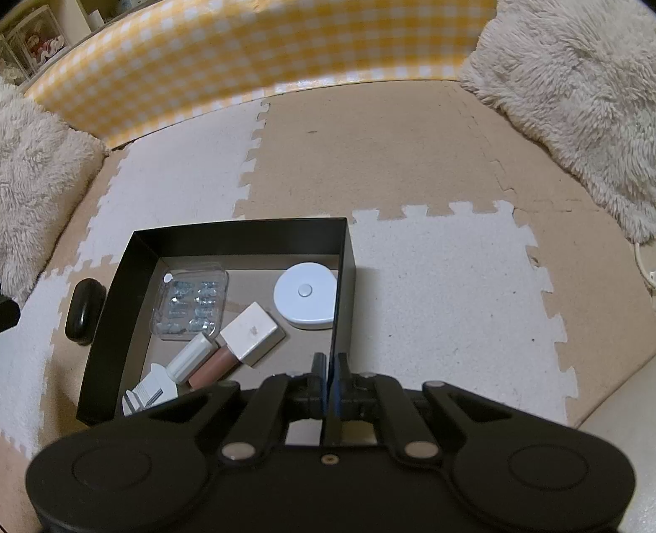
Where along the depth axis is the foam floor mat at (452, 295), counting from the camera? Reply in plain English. I'd estimate 23.8 centimetres.
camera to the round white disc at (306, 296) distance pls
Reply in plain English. Estimated at 23.7 centimetres.
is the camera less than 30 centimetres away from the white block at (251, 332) Yes
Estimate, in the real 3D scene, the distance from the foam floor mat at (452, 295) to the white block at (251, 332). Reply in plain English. The distance is about 16.1 centimetres.
